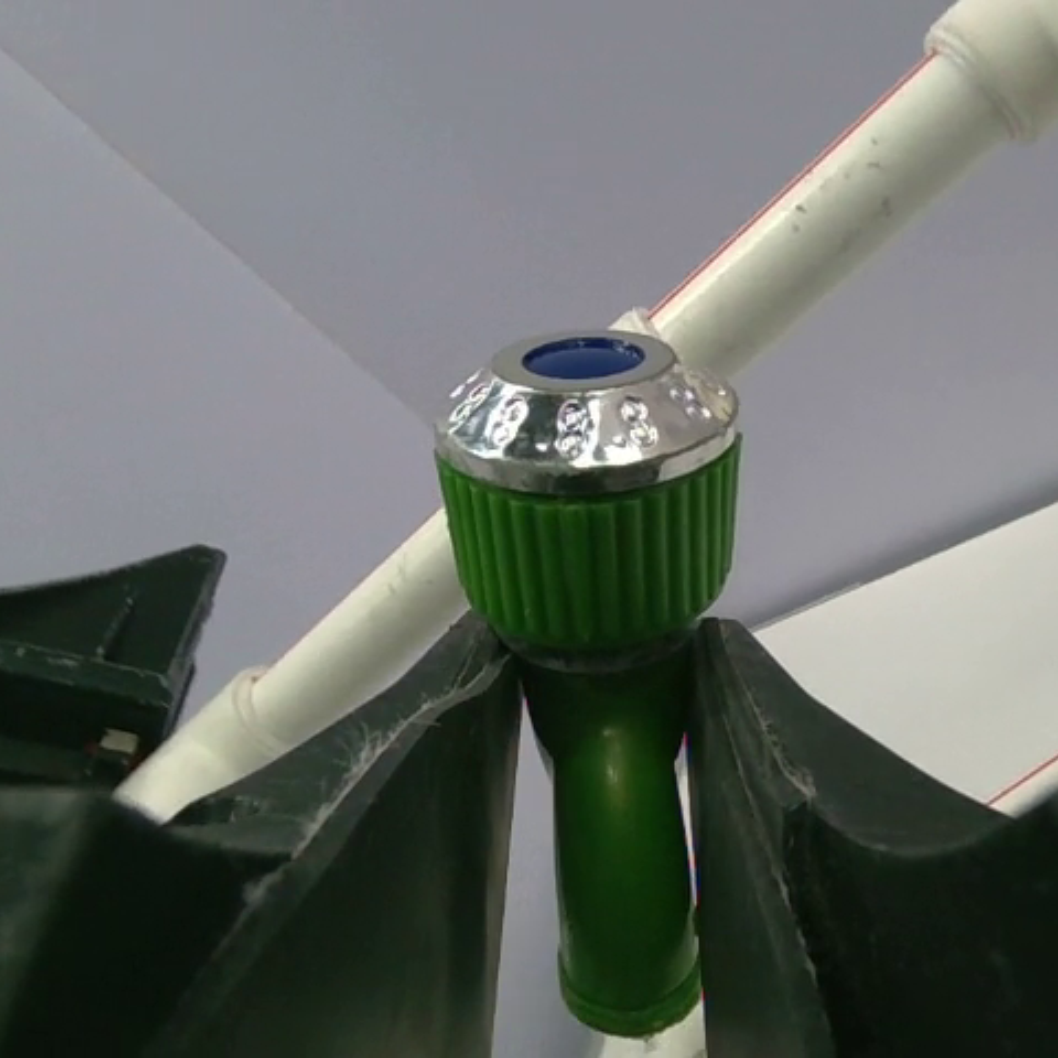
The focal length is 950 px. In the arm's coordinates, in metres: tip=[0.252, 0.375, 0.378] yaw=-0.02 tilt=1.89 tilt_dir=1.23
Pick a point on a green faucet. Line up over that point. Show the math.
Green faucet: pixel (618, 772)
Where the gripper would land: below the image
Error right in the image ≈ 0.001 m
Error up in the image ≈ -0.029 m, after correcting for the viewing angle (in raw pixels, the point is above the landing spot)
Image right, in the arm's axes = (cos(yaw), sin(yaw)) = (cos(-0.02), sin(-0.02)) = (1.000, -0.020)
Image up, in the arm's axes = (-sin(yaw), cos(yaw)) = (0.020, 1.000)
Move = error right * image right + error up * image up = 0.001 * (1.000, -0.020) + (-0.029) * (0.020, 1.000) = (0.000, -0.029) m
Target = tip + move = (0.252, 0.375) + (0.000, -0.029) = (0.252, 0.346) m
Distance to move = sqrt(0.000^2 + (-0.029)^2) = 0.029 m
Lined up to begin with (within 0.02 m)? 0.029 >= 0.02, so no
